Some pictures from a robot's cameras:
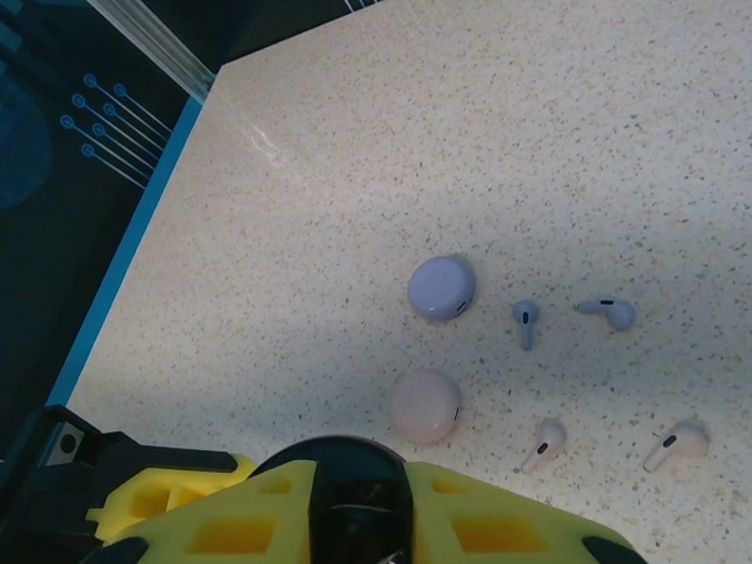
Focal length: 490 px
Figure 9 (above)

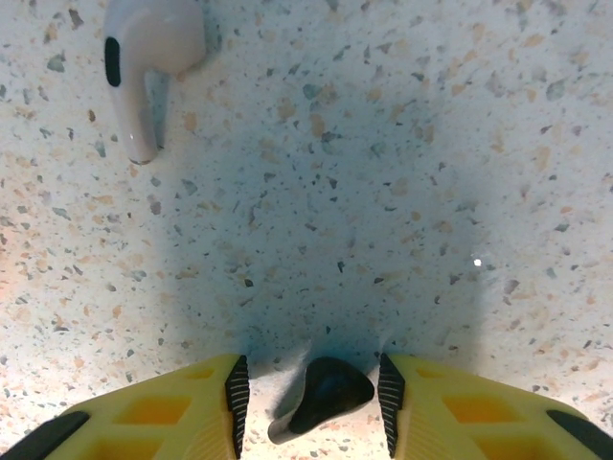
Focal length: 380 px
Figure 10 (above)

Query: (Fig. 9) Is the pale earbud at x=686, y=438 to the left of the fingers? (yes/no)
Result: no
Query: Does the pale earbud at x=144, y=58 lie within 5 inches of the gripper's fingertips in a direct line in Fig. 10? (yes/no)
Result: yes
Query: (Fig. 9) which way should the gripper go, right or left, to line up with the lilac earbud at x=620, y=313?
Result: right
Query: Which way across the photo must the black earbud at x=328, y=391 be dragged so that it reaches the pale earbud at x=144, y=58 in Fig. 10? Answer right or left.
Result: left
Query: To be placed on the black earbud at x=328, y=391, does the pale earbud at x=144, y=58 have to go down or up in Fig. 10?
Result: down
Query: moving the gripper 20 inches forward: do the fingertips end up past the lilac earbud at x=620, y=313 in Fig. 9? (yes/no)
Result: yes
